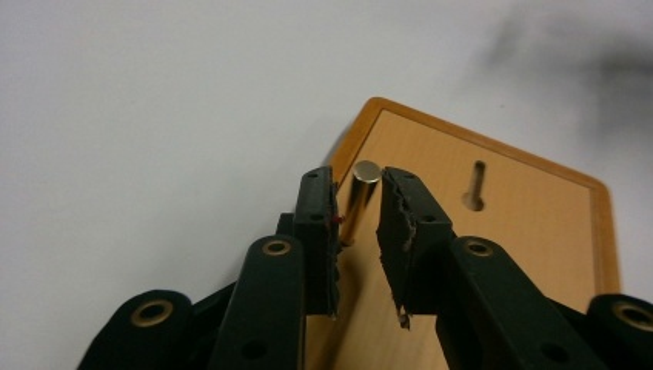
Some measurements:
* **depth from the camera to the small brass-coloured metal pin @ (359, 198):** 9.8 cm
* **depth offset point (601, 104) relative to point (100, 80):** 3.1 cm
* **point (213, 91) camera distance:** 19.8 cm
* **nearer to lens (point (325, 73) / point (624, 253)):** point (624, 253)
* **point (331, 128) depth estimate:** 18.9 cm
